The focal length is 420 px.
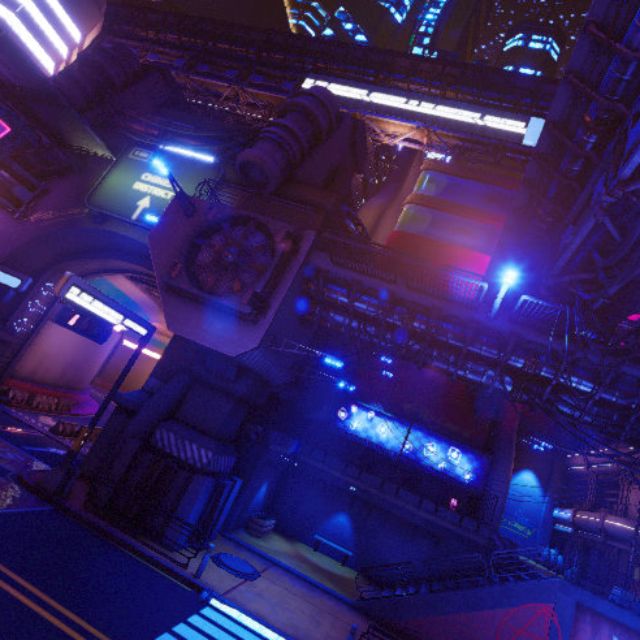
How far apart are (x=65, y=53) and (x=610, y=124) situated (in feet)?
196

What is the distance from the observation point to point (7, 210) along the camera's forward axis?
27.3 metres

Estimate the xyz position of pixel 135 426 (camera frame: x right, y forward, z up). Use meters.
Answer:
(-8.21, 19.68, -4.69)

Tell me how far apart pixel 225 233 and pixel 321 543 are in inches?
762

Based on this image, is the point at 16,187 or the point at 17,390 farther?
the point at 17,390

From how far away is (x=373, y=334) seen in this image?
18477 millimetres

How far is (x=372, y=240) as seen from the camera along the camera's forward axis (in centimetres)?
5318

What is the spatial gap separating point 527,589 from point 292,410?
46.7 ft

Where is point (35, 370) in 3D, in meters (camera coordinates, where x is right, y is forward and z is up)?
(-21.16, 33.06, -3.60)

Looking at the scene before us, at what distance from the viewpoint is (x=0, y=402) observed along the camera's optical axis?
93.7 ft

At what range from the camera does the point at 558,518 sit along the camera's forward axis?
33096 millimetres

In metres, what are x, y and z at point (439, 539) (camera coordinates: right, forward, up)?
(7.08, 24.74, -12.80)

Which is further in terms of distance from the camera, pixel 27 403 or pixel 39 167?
pixel 27 403

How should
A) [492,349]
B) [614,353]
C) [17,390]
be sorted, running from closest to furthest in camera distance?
[614,353]
[492,349]
[17,390]

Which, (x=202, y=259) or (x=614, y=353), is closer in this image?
(x=614, y=353)

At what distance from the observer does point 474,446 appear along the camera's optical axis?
1284 inches

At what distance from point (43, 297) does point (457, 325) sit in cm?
2823

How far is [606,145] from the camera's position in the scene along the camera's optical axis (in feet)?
44.8

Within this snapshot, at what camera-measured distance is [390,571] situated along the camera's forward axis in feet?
80.9

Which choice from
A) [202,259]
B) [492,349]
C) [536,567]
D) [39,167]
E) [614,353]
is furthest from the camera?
[39,167]

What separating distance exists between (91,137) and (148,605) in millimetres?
23495

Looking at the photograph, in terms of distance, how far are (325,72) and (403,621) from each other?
52.8m

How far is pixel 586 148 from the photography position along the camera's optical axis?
42.9 feet
